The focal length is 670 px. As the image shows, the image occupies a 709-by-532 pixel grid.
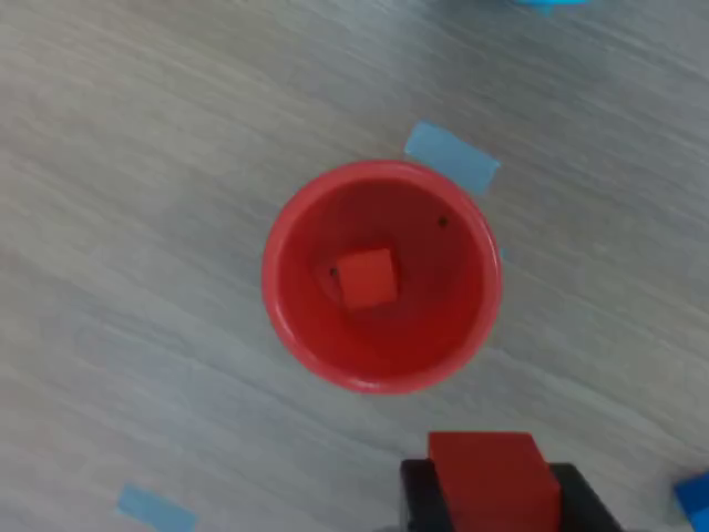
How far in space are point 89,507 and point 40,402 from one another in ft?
0.220

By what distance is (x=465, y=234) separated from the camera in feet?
1.056

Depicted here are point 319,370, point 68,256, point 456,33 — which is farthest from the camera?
point 68,256

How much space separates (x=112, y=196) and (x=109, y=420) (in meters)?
0.125

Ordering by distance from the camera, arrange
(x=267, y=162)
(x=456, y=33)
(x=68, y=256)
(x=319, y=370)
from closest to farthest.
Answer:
(x=319, y=370) → (x=456, y=33) → (x=267, y=162) → (x=68, y=256)

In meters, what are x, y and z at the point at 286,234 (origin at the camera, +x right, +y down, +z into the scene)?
(-0.026, -0.013, 0.264)

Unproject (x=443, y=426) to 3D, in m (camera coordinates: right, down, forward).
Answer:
(0.047, 0.083, 0.357)

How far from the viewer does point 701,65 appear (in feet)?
0.994

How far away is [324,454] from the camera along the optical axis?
36.8cm

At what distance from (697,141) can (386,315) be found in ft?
0.537

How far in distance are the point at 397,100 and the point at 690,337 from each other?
18.3cm

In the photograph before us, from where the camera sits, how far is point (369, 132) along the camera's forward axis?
0.325 metres

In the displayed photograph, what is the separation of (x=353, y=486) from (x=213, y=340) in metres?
0.110

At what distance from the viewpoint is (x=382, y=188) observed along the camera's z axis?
0.322 meters

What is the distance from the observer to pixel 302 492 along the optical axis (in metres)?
0.374

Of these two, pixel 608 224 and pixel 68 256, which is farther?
pixel 68 256

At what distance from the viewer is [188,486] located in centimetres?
38.1

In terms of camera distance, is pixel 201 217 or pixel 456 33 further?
pixel 201 217

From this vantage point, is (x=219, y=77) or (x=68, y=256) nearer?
(x=219, y=77)

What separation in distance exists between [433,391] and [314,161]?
0.134m

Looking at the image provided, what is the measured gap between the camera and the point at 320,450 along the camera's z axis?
0.367 meters

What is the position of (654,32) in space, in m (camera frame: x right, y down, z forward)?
(0.132, -0.104, 0.302)

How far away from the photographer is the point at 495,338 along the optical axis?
34.3cm
